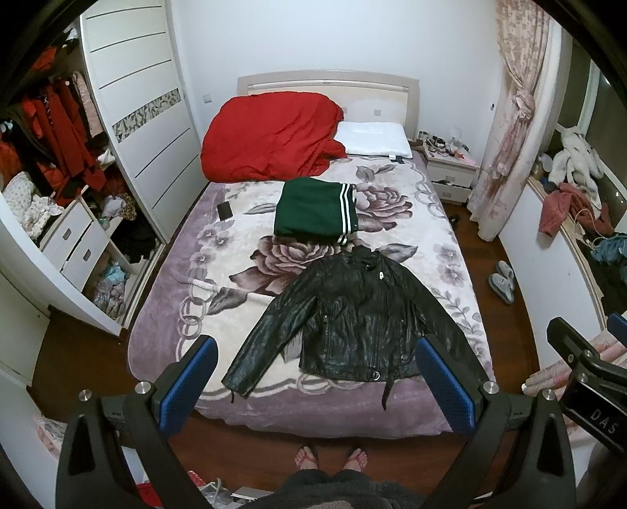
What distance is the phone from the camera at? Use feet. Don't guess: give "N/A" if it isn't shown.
Roughly 4.7 ft.

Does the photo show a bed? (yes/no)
Yes.

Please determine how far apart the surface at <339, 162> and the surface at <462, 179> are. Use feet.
Roughly 4.2 ft.

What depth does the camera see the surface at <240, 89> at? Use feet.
Roughly 5.6 ft.

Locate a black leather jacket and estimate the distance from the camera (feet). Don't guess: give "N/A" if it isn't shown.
<354, 319>, 3.1 ft

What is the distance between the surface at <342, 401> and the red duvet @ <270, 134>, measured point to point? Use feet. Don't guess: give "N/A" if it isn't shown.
Roughly 5.3 ft.

